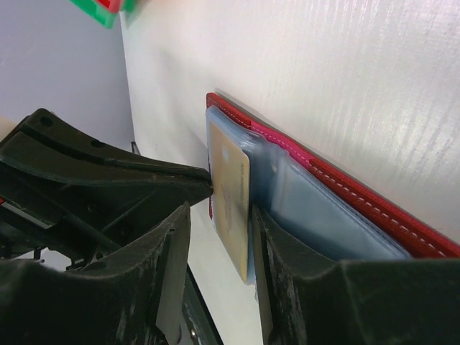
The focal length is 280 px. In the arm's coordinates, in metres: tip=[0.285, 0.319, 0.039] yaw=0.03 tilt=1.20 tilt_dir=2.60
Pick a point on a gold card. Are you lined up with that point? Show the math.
Gold card: at (231, 162)
Spot straight below the gripper: (238, 207)
Error right in the picture ≈ -0.006 m
Error up in the picture ≈ 0.024 m
Picture right, in the arm's axes = (cos(yaw), sin(yaw)) = (cos(0.03), sin(0.03)) = (1.000, 0.030)
Picture up, in the arm's axes = (-sin(yaw), cos(yaw)) = (-0.030, 1.000)
Move = error right × picture right + error up × picture up = -0.006 × (1.000, 0.030) + 0.024 × (-0.030, 1.000) = (-0.007, 0.024) m
Goal = tip + move = (0.285, 0.319) + (-0.007, 0.024) = (0.278, 0.343) m
Length of the move = √((-0.007)² + 0.024²) = 0.025 m
Lined up (within 0.02 m)? 0.025 ≥ 0.02, so no
